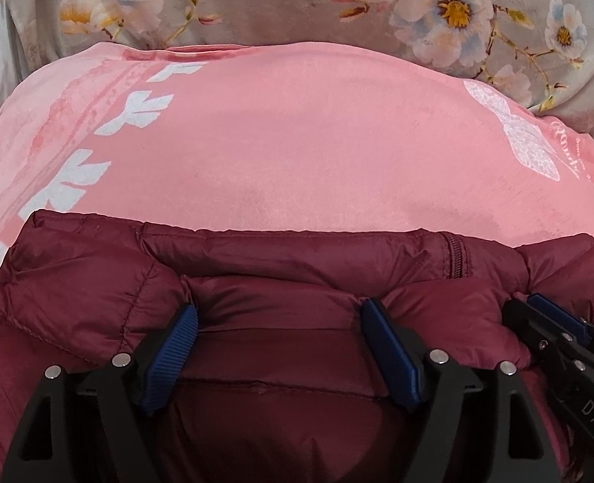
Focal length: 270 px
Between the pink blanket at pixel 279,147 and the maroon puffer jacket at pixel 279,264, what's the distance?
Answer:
Roughly 0.148 m in a straight line.
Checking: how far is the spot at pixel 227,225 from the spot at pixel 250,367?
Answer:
I'd say 0.105 m.
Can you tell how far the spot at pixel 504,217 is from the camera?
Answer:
Roughly 0.189 m.
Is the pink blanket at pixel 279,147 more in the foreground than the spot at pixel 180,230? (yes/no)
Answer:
No
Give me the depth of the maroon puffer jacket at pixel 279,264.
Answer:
It's roughly 0.117 m from the lens.
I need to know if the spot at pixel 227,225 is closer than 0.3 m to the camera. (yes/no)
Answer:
Yes
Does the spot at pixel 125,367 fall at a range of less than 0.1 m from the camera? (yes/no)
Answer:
Yes
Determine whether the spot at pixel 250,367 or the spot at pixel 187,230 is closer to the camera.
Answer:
I'd say the spot at pixel 250,367.
